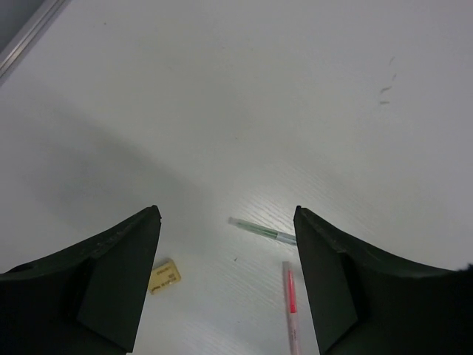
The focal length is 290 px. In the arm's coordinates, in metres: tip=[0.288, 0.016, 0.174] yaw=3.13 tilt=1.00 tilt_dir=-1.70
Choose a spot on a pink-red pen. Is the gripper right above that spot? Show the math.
Pink-red pen: at (293, 322)
Going straight down, the gripper lands at: (204, 212)
Offset right in the image ≈ 0.098 m
Offset up in the image ≈ -0.122 m
Image right, in the arm's axes = (cos(yaw), sin(yaw)) = (cos(3.13), sin(3.13)) = (-1.000, 0.012)
Image up, in the arm's axes = (-sin(yaw), cos(yaw)) = (-0.012, -1.000)
Move = offset right × image right + offset up × image up = 0.098 × (-1.000, 0.012) + (-0.122) × (-0.012, -1.000) = (-0.097, 0.123) m
Target = tip + move = (0.288, 0.016) + (-0.097, 0.123) = (0.191, 0.139) m
Distance to move = √((-0.097)² + 0.123²) = 0.157 m
Lined up (within 0.02 m)? 0.157 ≥ 0.02, so no
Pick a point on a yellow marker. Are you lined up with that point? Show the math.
Yellow marker: at (165, 275)
Going straight down, the gripper lands at: (204, 212)
Offset right in the image ≈ -0.040 m
Offset up in the image ≈ -0.064 m
Image right, in the arm's axes = (cos(yaw), sin(yaw)) = (cos(3.13), sin(3.13)) = (-1.000, 0.012)
Image up, in the arm's axes = (-sin(yaw), cos(yaw)) = (-0.012, -1.000)
Move = offset right × image right + offset up × image up = -0.040 × (-1.000, 0.012) + (-0.064) × (-0.012, -1.000) = (0.041, 0.064) m
Target = tip + move = (0.288, 0.016) + (0.041, 0.064) = (0.329, 0.080) m
Distance to move = √(0.041² + 0.064²) = 0.076 m
Lined up (within 0.02 m)? 0.076 ≥ 0.02, so no
